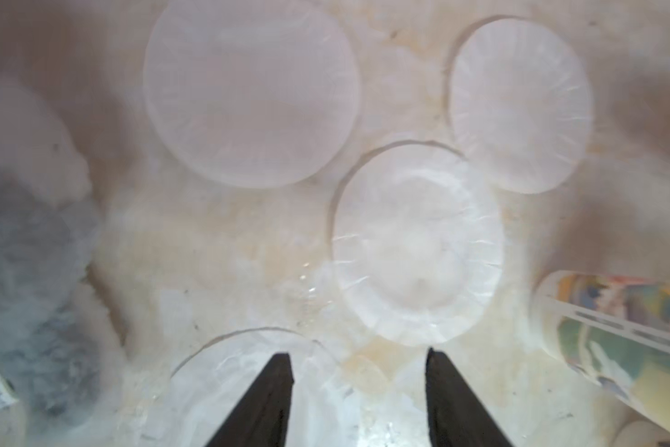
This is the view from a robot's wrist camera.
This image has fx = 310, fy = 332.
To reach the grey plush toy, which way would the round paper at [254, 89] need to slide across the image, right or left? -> Left
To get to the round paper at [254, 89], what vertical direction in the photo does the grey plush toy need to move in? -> Up
